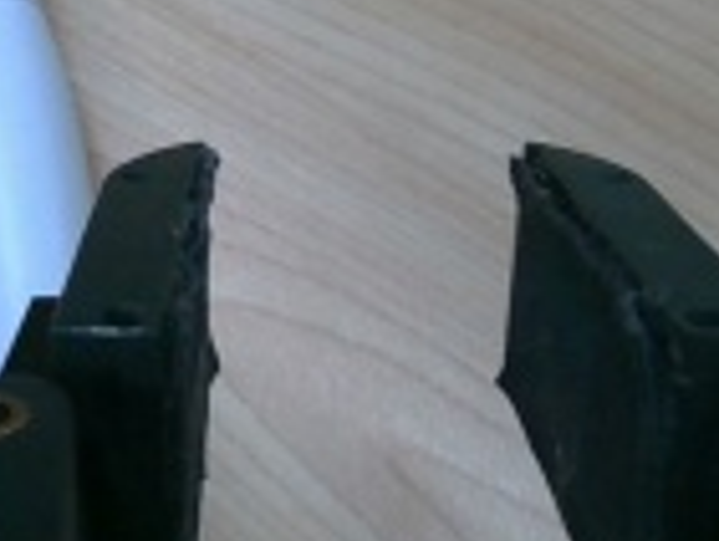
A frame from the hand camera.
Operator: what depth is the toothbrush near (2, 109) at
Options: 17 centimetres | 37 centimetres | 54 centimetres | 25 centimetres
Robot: 17 centimetres
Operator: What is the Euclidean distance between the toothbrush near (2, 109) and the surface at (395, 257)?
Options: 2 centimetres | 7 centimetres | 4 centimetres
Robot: 7 centimetres
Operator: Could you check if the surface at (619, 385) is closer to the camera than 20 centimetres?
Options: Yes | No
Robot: Yes
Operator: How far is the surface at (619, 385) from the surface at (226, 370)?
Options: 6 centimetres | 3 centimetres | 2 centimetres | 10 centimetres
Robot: 10 centimetres
